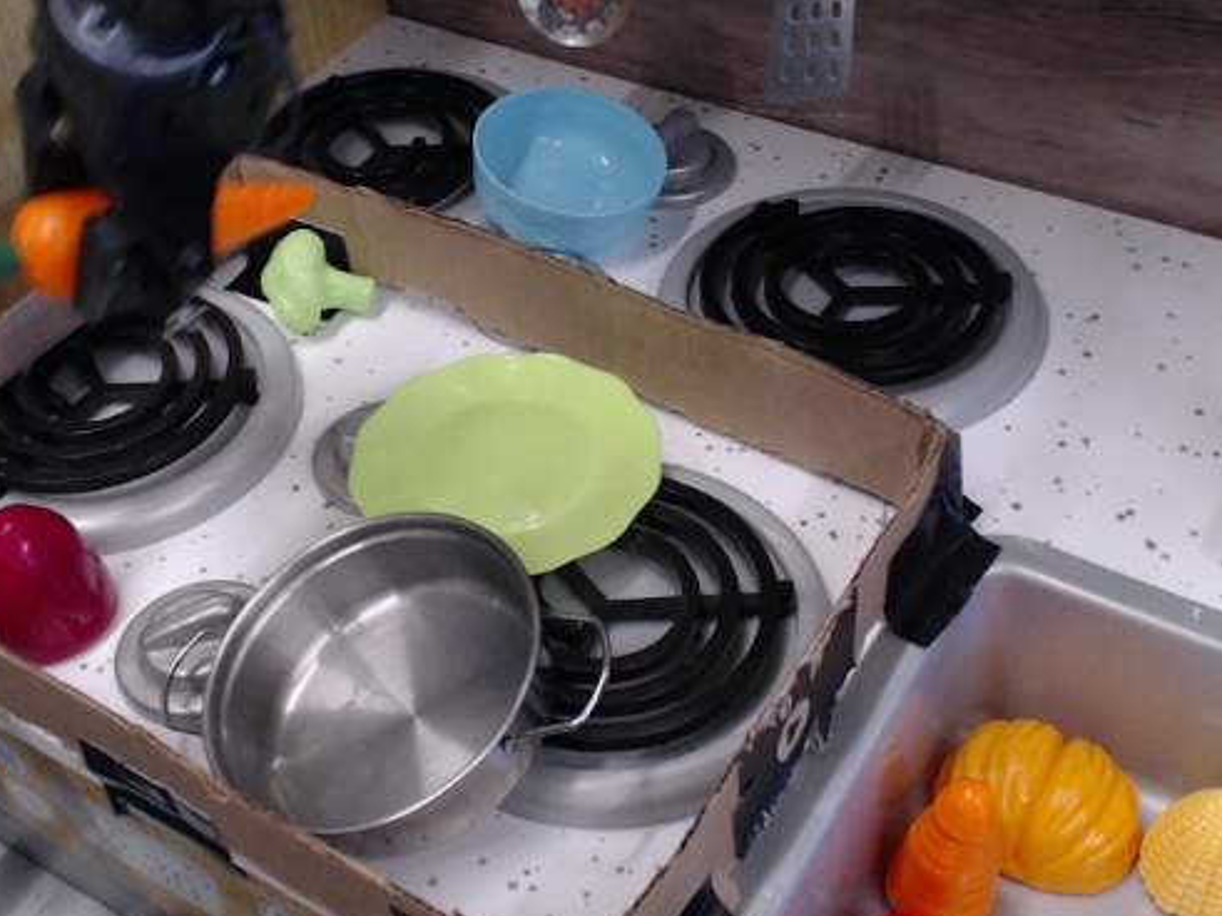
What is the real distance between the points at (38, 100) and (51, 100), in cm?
0.3
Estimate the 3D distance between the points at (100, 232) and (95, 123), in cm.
3.1
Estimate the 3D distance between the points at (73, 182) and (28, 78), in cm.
3.9
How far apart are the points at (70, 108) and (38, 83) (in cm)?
2.5
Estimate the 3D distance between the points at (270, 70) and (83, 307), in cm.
9.6
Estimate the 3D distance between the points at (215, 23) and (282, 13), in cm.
2.9
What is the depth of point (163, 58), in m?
0.36
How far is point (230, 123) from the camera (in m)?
0.40
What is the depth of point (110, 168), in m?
0.39
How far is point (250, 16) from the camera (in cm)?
36.1
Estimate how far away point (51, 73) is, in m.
0.41
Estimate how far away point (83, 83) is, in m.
0.38
